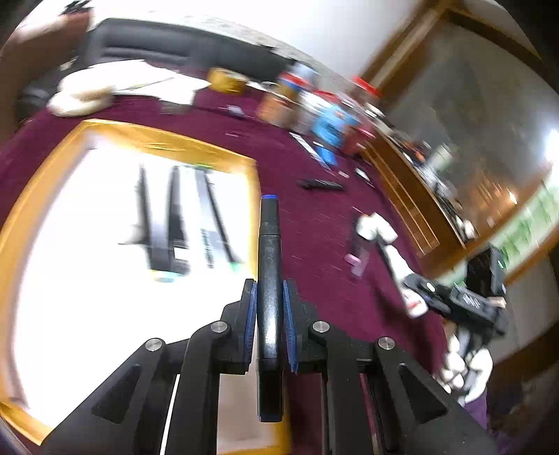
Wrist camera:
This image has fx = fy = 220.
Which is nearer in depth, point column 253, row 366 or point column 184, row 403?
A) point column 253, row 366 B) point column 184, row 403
B) point column 184, row 403
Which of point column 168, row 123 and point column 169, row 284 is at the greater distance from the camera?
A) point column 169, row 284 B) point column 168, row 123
B) point column 168, row 123
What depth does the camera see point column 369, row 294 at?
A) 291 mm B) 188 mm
A) 291 mm
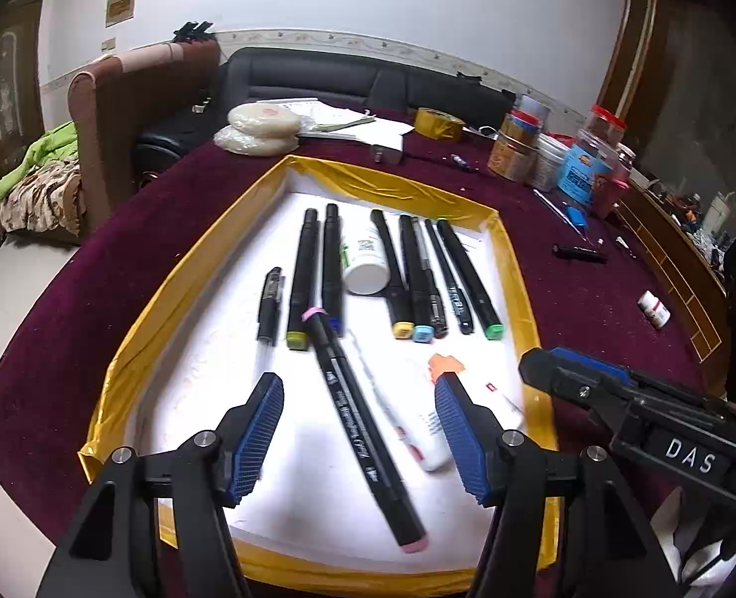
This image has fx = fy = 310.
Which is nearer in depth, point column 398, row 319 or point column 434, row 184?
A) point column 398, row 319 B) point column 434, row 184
A) point column 398, row 319
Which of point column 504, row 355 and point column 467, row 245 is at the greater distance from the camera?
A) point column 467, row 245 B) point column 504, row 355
A) point column 467, row 245
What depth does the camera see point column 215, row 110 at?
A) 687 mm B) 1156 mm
B) 1156 mm
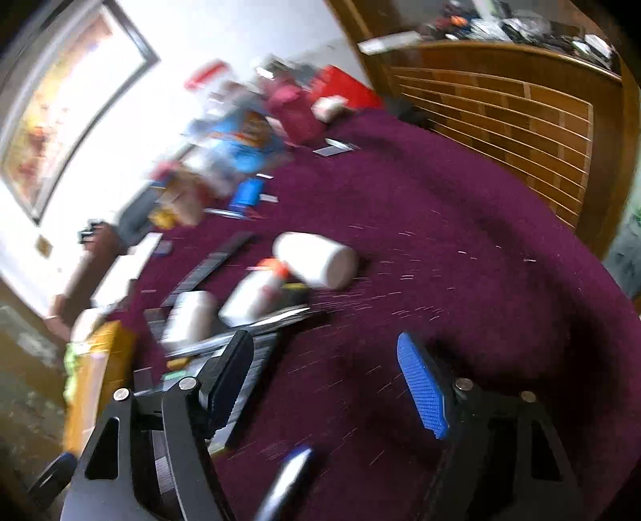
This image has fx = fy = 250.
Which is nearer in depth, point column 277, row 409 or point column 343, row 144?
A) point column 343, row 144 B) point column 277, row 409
B) point column 277, row 409
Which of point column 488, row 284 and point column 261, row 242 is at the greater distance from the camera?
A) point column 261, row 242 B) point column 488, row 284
A) point column 261, row 242
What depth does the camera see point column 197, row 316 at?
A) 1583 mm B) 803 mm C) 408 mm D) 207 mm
D) 207 mm
